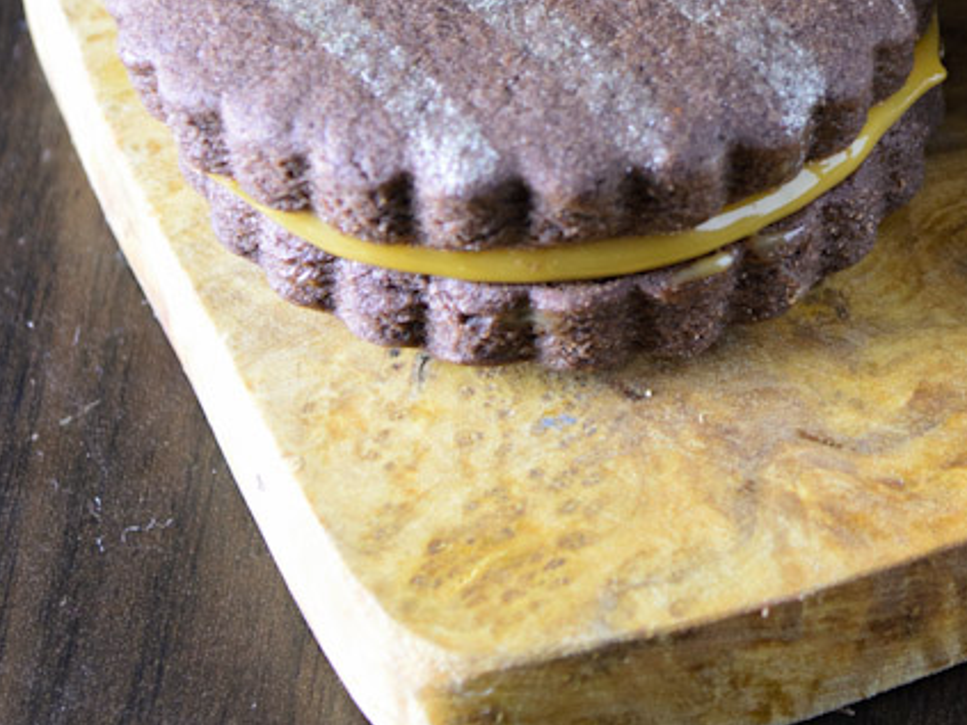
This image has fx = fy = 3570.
Input: i need the depth for the cookie bottom layer at (595, 303)
Use millimetres. Return JSON.
Output: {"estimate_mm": 282}
